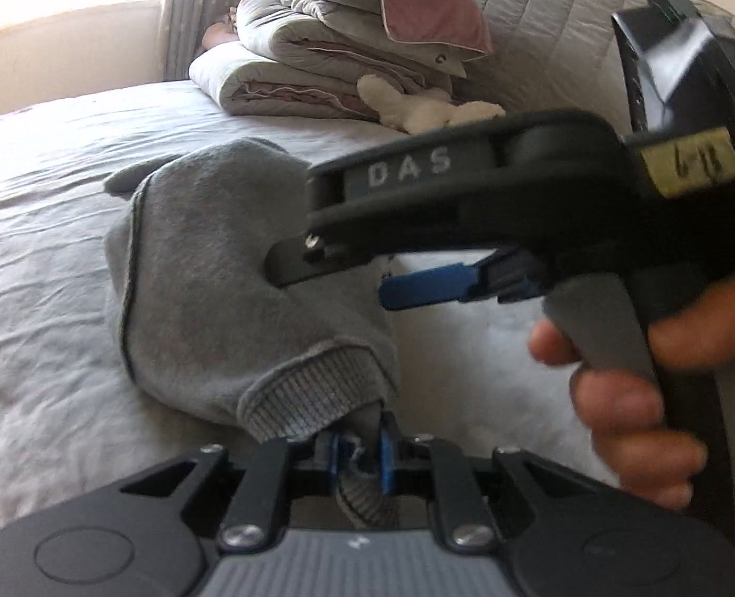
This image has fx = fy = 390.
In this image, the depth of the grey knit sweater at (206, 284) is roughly 14.3cm.
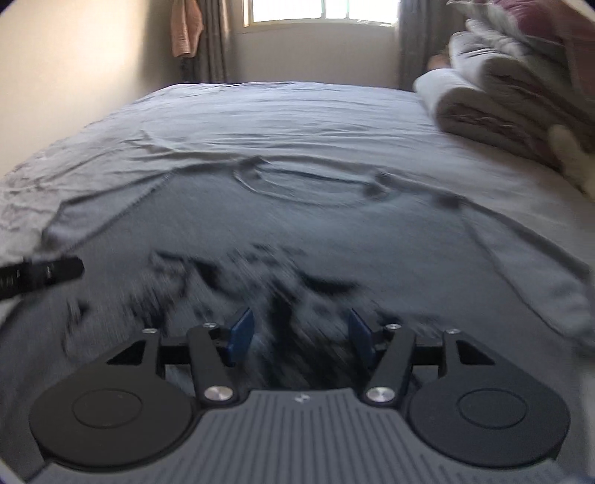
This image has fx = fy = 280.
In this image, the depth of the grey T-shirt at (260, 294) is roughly 17.3cm.
